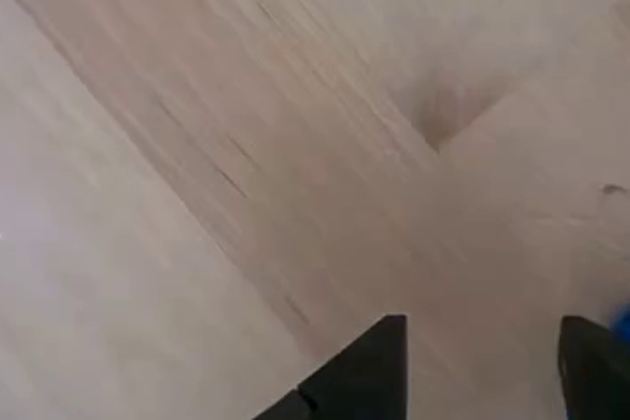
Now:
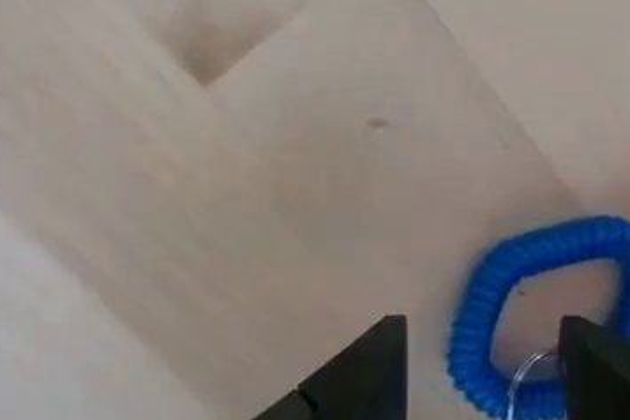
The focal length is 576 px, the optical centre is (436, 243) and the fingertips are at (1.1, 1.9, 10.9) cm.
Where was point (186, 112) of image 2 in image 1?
[414, 173]
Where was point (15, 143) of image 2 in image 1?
[253, 201]
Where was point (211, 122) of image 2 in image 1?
[437, 183]
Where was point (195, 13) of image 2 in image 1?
[431, 77]
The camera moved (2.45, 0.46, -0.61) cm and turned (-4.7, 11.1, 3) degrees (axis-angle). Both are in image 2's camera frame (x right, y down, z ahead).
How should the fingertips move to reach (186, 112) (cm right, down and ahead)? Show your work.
Same point in image 1: (414, 173)
Lens distortion: small
Corrected for the turn = (414, 173) rotated by (4.7, -11.1, -3) degrees = (294, 126)
Parallax in x = 294 - 186 = 108 px
Pixels from centre = 294 - 436 = -142 px
Depth = (focal length * move right - pixels from centre * move ahead) / parallax = (576 * 2.45 - (-142) * (-0.61)) / 108 = (1411.2 - 86.62) / 108 = 1324.58 / 108 = 12.3 cm
Right of the camera = (x - centre x) * depth / focal length = (186 - 436) * 12.3 / 576 = -5.3 cm
Down from the camera = (y - centre y) * depth / focal length = (112 - 243) * 12.3 / 576 = -2.8 cm
From the fingertips = (right, down, depth) - fingertips = (-5.3, -2.8, 12.3) - (1.1, 1.9, 10.9) = (-6.4, -4.7, 1.4) cm
Between the fingers? no
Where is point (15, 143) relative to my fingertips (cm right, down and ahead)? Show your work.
Same point in image 1: (253, 201)
Lens distortion: small
Corrected for the turn = (253, 201) rotated by (4.7, -11.1, -3) degrees = (114, 161)
Parallax in x = 114 - 15 = 99 px
Pixels from centre = 114 - 436 = -322 px
Depth = (focal length * move right - pixels from centre * move ahead) / parallax = (576 * 2.45 - (-322) * (-0.61)) / 99 = (1411.2 - 196.42) / 99 = 1214.78 / 99 = 12.3 cm
Right of the camera = (x - centre x) * depth / focal length = (15 - 436) * 12.3 / 576 = -9.0 cm
Down from the camera = (y - centre y) * depth / focal length = (143 - 243) * 12.3 / 576 = -2.1 cm
From the fingertips = (right, down, depth) - fingertips = (-9.0, -2.1, 12.3) - (1.1, 1.9, 10.9) = (-10.1, -4.0, 1.4) cm
Between the fingers? no
